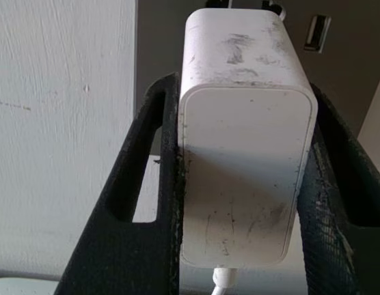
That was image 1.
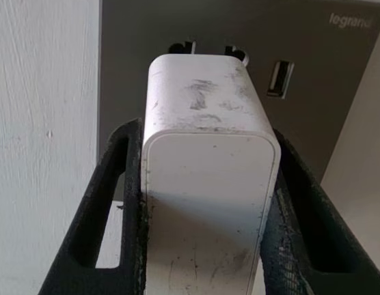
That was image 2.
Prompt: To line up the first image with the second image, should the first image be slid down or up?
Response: down

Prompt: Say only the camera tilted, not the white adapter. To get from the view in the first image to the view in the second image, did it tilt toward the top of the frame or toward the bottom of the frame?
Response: toward the top of the frame

